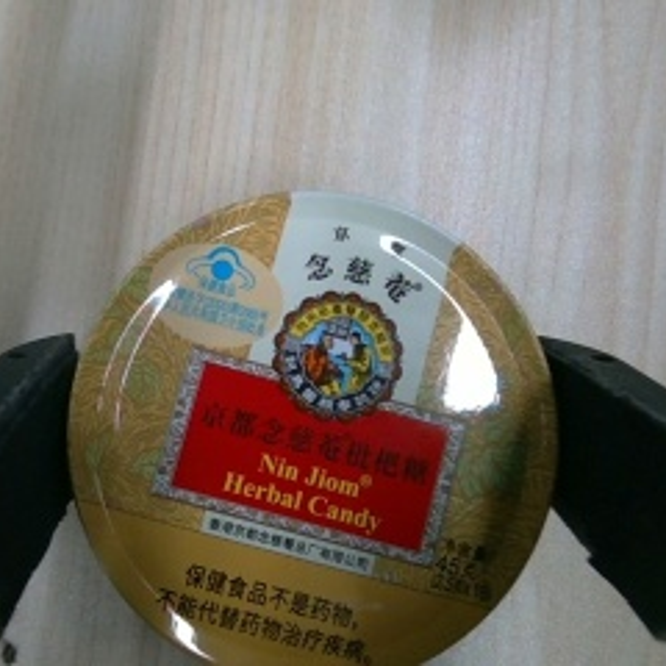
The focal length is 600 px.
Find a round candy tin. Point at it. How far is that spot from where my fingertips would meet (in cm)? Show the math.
Where the fingertips would meet: pixel (298, 373), depth ≈ 11.4 cm
Round candy tin: pixel (314, 437), depth ≈ 8.4 cm
Ahead = object depth - fingertip depth = 8.4 - 11.4 = -3.0 cm
Right of the fingertips ≈ 0.0 cm
Down from the fingertips ≈ 0.7 cm
Total distance = √(ahead² + right² + down²) = √((-3.0)² + 0.0² + 0.7²) = 3.1 cm
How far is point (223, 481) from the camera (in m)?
0.085
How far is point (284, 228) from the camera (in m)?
0.075
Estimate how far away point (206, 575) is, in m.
0.084
